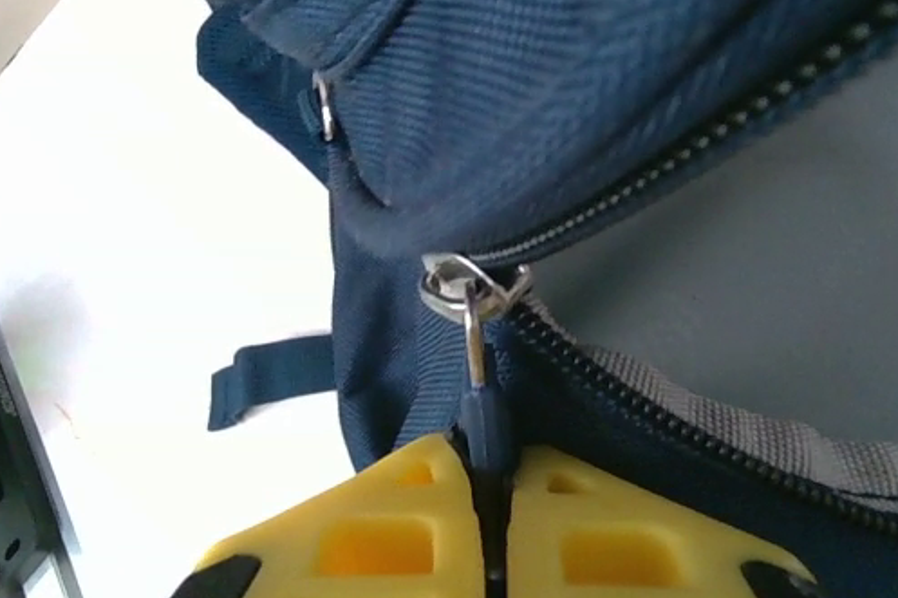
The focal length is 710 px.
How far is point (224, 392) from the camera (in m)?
0.301
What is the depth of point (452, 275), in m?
0.088
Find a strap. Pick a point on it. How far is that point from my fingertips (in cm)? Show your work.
Where the fingertips would meet: pixel (500, 481), depth ~ 9.4 cm
Strap: pixel (295, 367), depth ~ 28.5 cm
Forward = object depth - fingertip depth = 28.5 - 9.4 = 19.1 cm
Right of the fingertips ~ -8.0 cm
Down from the fingertips ~ 2.3 cm
Distance = sqrt(forward**2 + right**2 + down**2) = sqrt(19.1**2 + (-8.0)**2 + 2.3**2) = 20.8 cm
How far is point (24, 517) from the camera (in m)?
0.328
